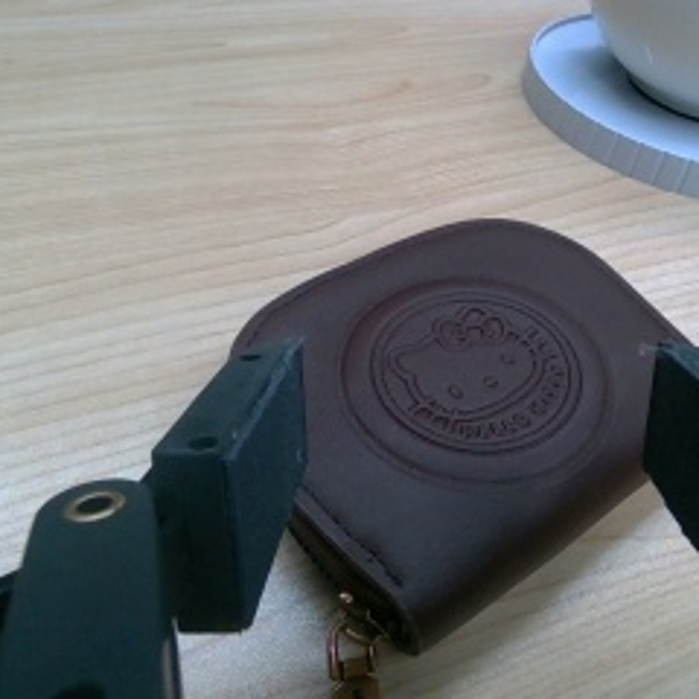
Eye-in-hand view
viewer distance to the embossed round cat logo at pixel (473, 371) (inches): 5.7
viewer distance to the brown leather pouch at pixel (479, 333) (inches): 6.0
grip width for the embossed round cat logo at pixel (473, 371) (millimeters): 48
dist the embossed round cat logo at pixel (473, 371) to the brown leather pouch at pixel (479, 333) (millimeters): 12
